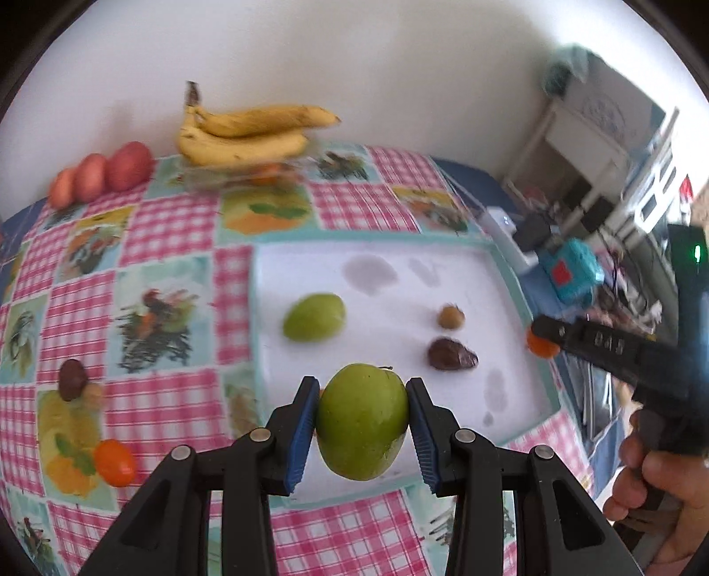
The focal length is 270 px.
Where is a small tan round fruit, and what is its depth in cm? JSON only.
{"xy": [451, 317], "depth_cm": 25.0}
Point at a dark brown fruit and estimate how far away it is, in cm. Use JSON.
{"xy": [451, 354], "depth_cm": 22.1}
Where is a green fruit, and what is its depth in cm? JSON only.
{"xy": [362, 425], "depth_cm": 9.0}
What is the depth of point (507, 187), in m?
0.552
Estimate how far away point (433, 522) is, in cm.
17.2
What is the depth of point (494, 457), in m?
0.061
